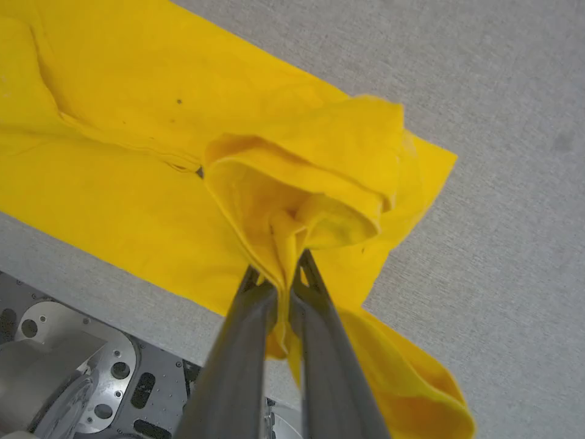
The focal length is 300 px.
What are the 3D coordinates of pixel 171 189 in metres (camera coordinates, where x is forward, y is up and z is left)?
(0.178, 0.018, 0.074)

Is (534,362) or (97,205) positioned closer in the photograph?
(97,205)

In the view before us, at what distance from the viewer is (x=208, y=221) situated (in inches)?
7.17

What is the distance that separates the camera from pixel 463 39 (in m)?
0.181

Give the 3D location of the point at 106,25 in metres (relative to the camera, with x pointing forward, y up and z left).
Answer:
(0.159, 0.111, 0.106)

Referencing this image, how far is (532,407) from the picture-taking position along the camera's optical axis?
0.220 metres

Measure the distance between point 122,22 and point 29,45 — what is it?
5.4 cm

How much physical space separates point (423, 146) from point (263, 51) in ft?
0.354

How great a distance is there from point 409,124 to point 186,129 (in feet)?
0.432

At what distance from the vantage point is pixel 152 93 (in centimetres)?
16.7

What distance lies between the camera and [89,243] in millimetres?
184

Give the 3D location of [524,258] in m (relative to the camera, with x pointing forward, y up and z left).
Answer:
(0.202, -0.025, -0.150)

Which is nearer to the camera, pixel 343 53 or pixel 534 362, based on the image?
pixel 343 53

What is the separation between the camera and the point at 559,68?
19.0 centimetres

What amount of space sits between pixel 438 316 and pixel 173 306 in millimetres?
175

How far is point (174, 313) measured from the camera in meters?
0.196

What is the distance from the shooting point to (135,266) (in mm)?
188

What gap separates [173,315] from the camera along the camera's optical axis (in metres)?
0.196

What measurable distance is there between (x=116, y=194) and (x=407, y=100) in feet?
0.606

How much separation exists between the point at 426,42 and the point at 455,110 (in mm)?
43

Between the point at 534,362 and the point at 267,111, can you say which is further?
the point at 534,362
